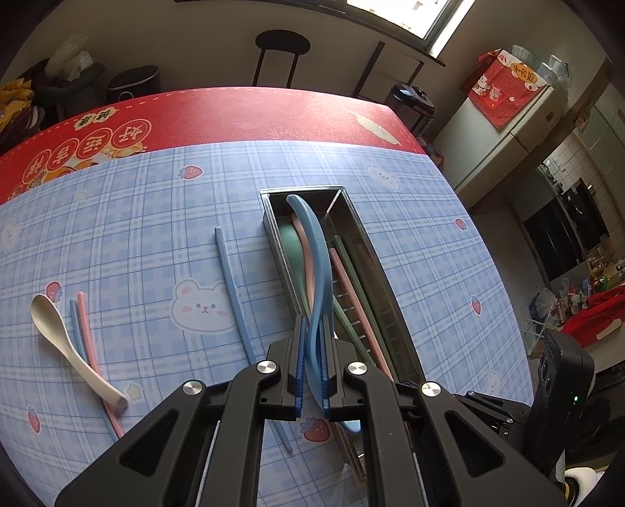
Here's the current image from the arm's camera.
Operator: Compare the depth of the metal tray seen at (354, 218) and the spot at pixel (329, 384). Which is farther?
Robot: the metal tray seen at (354, 218)
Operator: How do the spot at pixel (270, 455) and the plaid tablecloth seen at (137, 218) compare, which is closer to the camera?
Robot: the spot at pixel (270, 455)
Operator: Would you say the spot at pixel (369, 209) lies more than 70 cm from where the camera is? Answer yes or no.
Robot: no
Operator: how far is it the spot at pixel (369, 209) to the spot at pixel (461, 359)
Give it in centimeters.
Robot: 24.1 cm
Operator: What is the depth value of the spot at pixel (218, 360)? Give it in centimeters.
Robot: 18.2 cm
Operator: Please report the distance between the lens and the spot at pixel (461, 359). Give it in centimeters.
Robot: 25.3 cm
